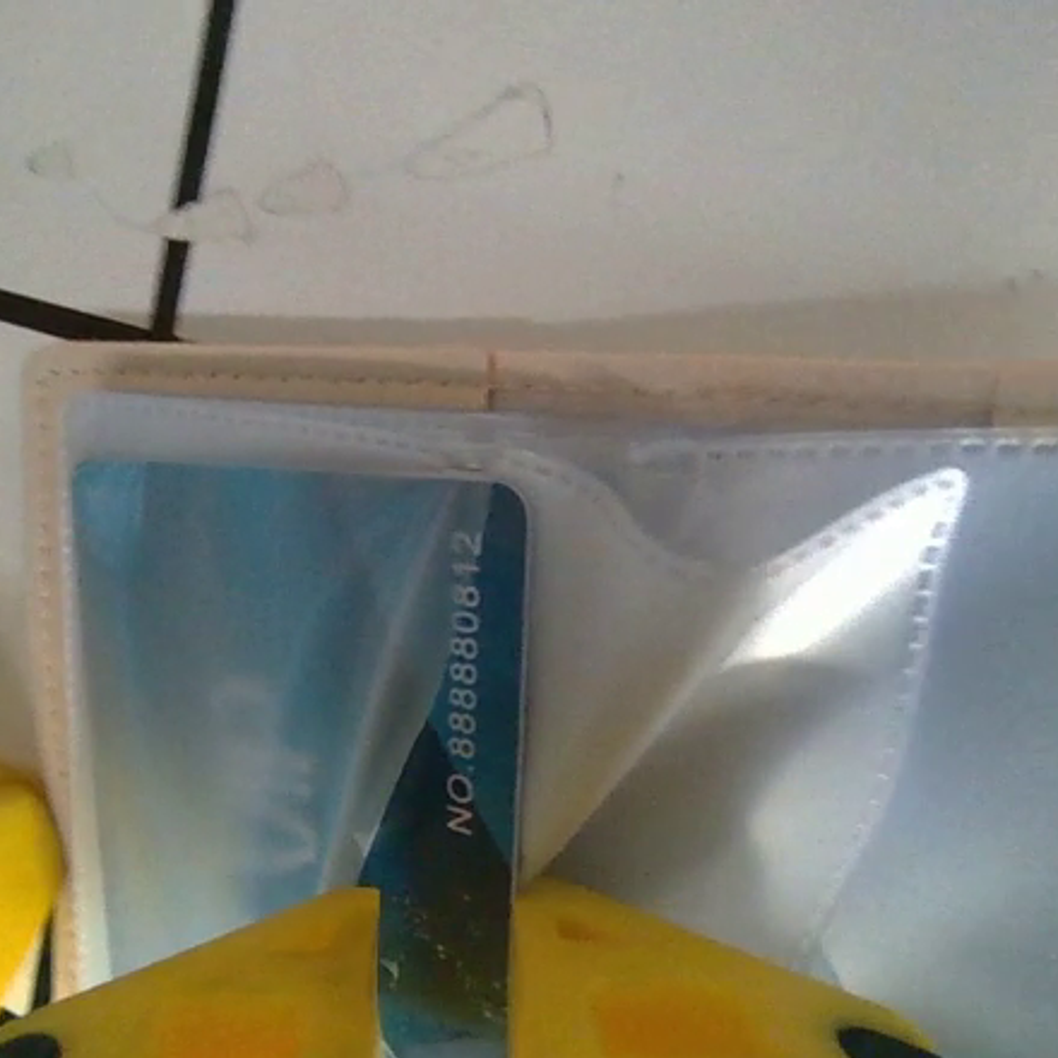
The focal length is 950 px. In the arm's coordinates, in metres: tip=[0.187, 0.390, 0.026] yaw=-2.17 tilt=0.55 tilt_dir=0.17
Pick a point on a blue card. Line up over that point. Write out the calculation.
Blue card: at (275, 698)
Where the gripper would land: (453, 922)
Offset right in the picture ≈ -0.020 m
Offset up in the picture ≈ 0.021 m
Picture right, in the arm's axes = (cos(yaw), sin(yaw)) = (cos(-2.17), sin(-2.17)) = (-0.564, -0.826)
Picture up, in the arm's axes = (-sin(yaw), cos(yaw)) = (0.826, -0.564)
Move = offset right × picture right + offset up × picture up = -0.020 × (-0.564, -0.826) + 0.021 × (0.826, -0.564) = (0.029, 0.005) m
Target = tip + move = (0.187, 0.390) + (0.029, 0.005) = (0.216, 0.395) m
Distance to move = √(0.029² + 0.005²) = 0.029 m
Lined up before moving (within 0.02 m)? 0.029 ≥ 0.02, so no
